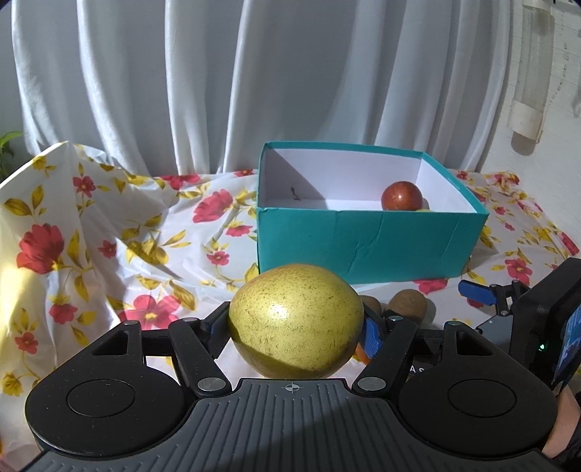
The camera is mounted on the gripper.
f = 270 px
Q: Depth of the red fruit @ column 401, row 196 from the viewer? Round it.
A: The red fruit @ column 401, row 196 lies at roughly 16 in from the camera.
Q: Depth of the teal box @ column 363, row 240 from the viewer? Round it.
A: The teal box @ column 363, row 240 lies at roughly 11 in from the camera.
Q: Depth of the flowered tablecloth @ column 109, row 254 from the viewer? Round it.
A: The flowered tablecloth @ column 109, row 254 lies at roughly 12 in from the camera.
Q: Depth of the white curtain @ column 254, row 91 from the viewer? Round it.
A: The white curtain @ column 254, row 91 lies at roughly 18 in from the camera.
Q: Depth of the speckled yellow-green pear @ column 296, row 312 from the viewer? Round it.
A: The speckled yellow-green pear @ column 296, row 312 lies at roughly 4 in from the camera.
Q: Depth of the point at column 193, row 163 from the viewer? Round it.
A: The point at column 193, row 163 lies at roughly 20 in from the camera.
